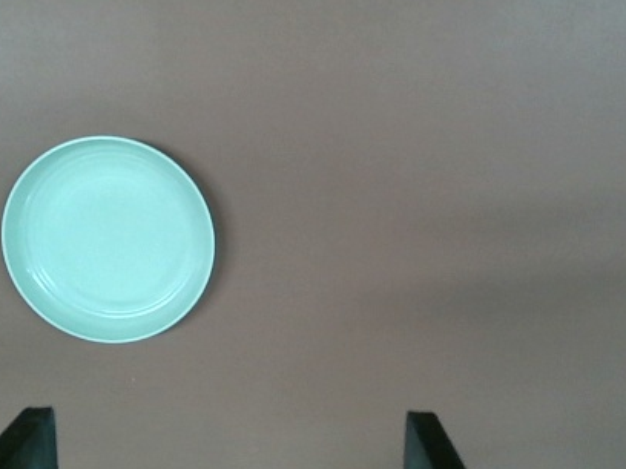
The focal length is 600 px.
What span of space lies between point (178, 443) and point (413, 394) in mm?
250

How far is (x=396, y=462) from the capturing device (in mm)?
644

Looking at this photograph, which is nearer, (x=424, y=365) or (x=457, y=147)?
(x=457, y=147)

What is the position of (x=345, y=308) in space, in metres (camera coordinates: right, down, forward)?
(0.032, 0.074, 0.601)

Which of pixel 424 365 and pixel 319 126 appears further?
pixel 424 365

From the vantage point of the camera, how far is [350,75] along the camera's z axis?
548 millimetres

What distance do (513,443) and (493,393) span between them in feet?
0.210

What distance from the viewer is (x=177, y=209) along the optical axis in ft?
1.836

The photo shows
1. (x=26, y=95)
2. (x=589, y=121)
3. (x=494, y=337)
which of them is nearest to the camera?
(x=26, y=95)

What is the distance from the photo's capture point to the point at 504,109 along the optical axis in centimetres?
56.6

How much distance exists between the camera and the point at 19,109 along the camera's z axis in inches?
20.99

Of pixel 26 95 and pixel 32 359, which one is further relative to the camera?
pixel 32 359

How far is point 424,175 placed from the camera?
57.5 cm

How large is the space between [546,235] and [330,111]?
246 millimetres

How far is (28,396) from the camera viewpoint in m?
0.601

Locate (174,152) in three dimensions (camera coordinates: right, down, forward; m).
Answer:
(-0.132, -0.078, 0.553)

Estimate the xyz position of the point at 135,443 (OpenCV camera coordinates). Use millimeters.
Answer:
(-187, 220, 621)

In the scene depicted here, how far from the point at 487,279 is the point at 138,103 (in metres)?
0.379

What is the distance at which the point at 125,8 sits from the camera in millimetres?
519

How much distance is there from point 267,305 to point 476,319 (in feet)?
0.691

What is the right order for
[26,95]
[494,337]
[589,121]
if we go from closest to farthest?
[26,95] < [589,121] < [494,337]

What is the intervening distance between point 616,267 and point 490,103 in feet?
0.694

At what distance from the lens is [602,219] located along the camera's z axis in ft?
1.959
